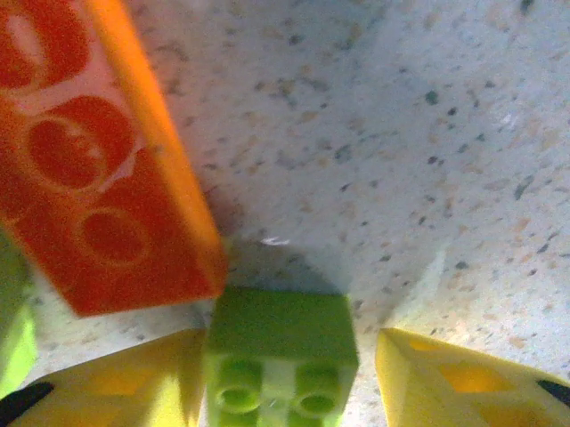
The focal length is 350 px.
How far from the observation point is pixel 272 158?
0.217 feet

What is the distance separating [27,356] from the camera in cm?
8.8

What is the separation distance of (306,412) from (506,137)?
0.067 m

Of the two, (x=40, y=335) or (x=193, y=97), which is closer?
(x=193, y=97)

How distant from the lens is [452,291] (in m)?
0.084

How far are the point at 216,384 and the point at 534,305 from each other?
78 mm

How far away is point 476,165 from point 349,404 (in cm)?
8.4

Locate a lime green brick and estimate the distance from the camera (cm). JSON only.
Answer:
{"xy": [280, 348], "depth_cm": 7.0}

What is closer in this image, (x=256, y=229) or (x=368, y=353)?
(x=256, y=229)

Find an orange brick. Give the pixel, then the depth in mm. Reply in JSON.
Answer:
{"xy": [99, 178], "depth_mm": 56}

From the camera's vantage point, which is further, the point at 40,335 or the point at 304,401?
the point at 40,335

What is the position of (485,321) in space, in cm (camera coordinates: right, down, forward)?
(5.1, 2.7, 8.9)

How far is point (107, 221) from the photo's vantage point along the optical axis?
0.061 metres

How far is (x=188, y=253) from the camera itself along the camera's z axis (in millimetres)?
63

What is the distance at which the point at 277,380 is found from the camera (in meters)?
0.071

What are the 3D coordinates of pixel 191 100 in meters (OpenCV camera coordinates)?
(-0.017, -0.020, 0.061)

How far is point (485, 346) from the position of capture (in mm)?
94

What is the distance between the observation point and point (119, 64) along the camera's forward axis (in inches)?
1.85

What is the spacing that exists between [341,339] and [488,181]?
0.143ft
